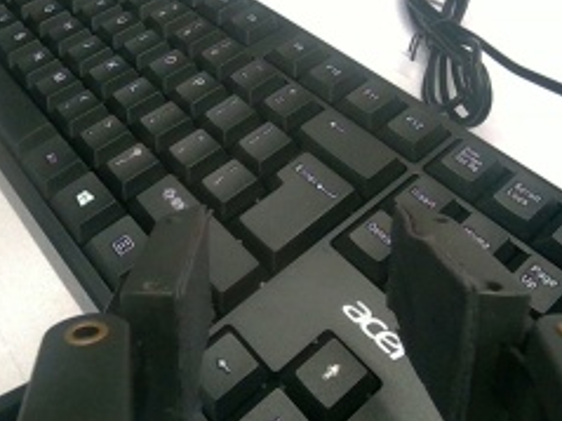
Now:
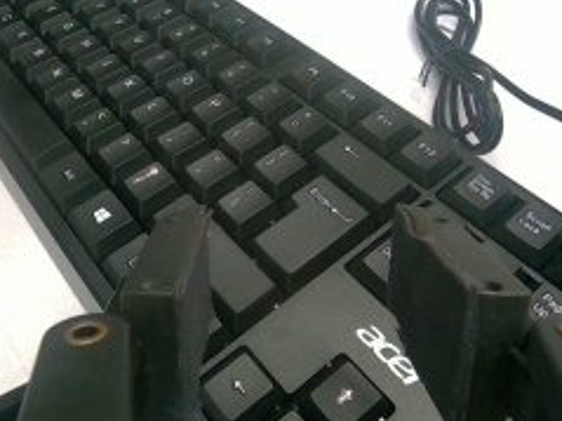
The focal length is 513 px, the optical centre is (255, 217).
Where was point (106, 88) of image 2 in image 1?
[89, 70]
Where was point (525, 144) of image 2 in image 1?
[516, 116]
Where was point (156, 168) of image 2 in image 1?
[139, 149]
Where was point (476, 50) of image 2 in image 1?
[465, 22]
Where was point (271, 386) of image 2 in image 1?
[256, 365]
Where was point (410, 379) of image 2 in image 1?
[397, 354]
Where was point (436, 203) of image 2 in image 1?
[423, 176]
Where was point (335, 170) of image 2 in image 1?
[320, 146]
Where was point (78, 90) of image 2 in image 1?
[60, 73]
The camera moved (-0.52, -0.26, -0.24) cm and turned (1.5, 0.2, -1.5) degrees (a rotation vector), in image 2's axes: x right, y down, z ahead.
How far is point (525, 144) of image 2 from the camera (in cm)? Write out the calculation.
Same point in image 1: (516, 116)
Lens distortion: small
Corrected for the turn = (516, 116) rotated by (-1.5, -0.2, 1.5) degrees = (515, 137)
Parallax in x = 515 - 525 = -10 px
Pixels from centre = 515 - 255 = 260 px
Depth = (focal length · move right - pixels from centre · move ahead) / parallax = (513 · (-0.52) - 260 · (-0.24)) / (-10) = (-266.76 - (-62.4)) / (-10) = -204.36 / (-10) = 20.4 cm
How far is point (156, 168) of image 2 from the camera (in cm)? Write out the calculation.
Same point in image 1: (139, 149)
Lens distortion: small
Corrected for the turn = (139, 149) rotated by (-1.5, -0.2, 1.5) degrees = (139, 160)
Parallax in x = 139 - 156 = -17 px
Pixels from centre = 139 - 255 = -116 px
Depth = (focal length · move right - pixels from centre · move ahead) / parallax = (513 · (-0.52) - (-116) · (-0.24)) / (-17) = (-266.76 - 27.84) / (-17) = -294.6 / (-17) = 17.3 cm
